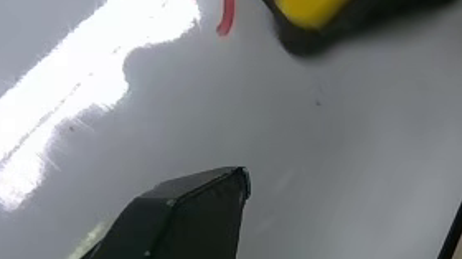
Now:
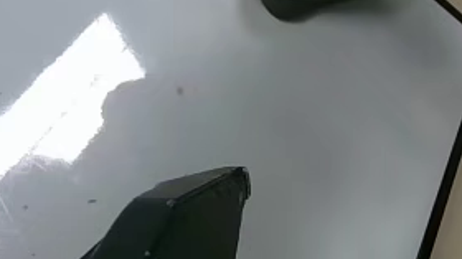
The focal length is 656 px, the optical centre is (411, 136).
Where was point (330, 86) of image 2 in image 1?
out of view
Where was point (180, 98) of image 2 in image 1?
out of view
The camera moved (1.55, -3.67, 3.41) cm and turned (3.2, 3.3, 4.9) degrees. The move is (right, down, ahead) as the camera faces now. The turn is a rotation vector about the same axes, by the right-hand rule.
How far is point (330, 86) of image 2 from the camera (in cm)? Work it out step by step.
In image 1: out of view, so can't triangulate
Depth ≈ 21.2 cm
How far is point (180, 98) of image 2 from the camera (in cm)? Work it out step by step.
In image 1: out of view, so can't triangulate
Depth ≈ 17.9 cm
